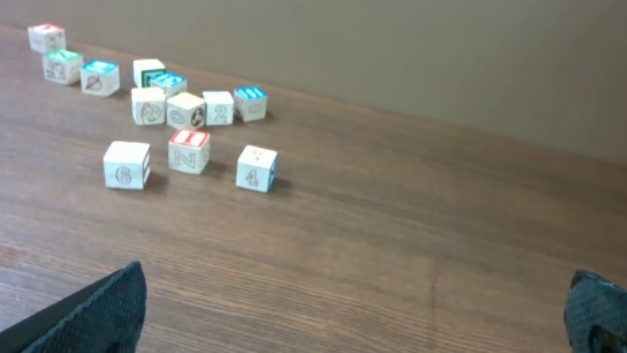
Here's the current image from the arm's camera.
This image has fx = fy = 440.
Question: does the tool need to go right to center on the cube @ (x=125, y=158)
Answer: No.

Question: Looking down the gripper's axis, how far ahead of the tips is the cube @ (x=125, y=158) (mm)? Spell it out.
Answer: Two hundred forty-eight millimetres.

